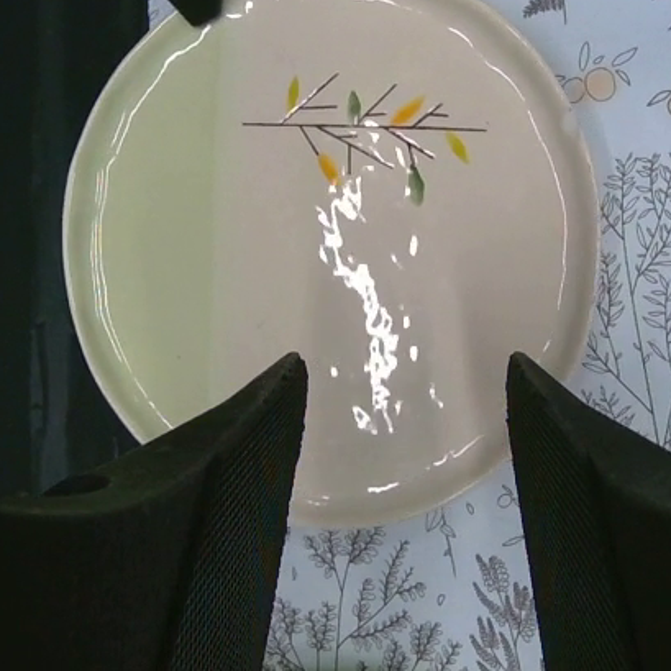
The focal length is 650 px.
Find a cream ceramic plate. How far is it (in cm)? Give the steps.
Pixel: (338, 174)
Opposite edges: (96, 109), (578, 360)
Size in pixels = √((578 - 96)² + (360 - 109)²) = 543 px
Real size ≈ 20.5 cm
Distance from the camera = focal length × real size / size in pixels = 650 × 20.5 / 543 = 24.5 cm
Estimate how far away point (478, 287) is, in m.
0.233
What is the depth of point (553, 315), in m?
0.224
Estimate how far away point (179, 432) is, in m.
0.097
